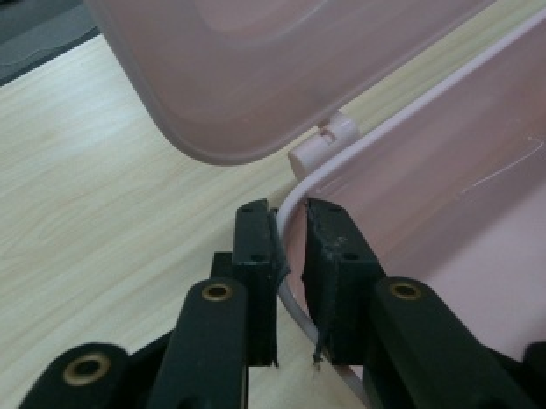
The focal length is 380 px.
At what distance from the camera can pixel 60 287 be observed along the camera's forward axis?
22.8cm

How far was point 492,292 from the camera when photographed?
0.680 ft

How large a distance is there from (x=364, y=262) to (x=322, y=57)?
0.166 feet

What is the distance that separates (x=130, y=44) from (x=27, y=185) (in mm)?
248

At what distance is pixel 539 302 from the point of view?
0.667 feet

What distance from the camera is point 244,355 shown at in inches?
2.24

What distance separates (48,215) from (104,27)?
225 mm

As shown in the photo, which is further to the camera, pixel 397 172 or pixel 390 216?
pixel 390 216

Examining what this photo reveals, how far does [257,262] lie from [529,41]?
0.436 feet

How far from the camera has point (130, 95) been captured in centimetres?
30.0

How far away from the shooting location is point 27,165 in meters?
0.274

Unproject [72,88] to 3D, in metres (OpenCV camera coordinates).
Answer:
(-0.168, -0.097, 0.309)

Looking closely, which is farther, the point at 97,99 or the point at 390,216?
the point at 97,99

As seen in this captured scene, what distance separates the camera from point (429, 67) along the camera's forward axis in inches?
11.67

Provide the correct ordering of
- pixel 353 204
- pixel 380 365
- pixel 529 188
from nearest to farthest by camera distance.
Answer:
pixel 380 365 < pixel 353 204 < pixel 529 188

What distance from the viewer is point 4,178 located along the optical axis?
270 millimetres

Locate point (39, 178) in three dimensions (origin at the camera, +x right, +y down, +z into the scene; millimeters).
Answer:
(-170, -19, 268)

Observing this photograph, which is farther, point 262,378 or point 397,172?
point 262,378

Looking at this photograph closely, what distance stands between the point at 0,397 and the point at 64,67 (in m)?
0.260

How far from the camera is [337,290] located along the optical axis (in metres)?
0.076

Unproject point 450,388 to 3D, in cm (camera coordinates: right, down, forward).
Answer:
(2.2, 2.3, 4.8)

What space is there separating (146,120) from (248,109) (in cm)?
22.2

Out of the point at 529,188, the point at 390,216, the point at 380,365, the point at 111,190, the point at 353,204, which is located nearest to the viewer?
the point at 380,365
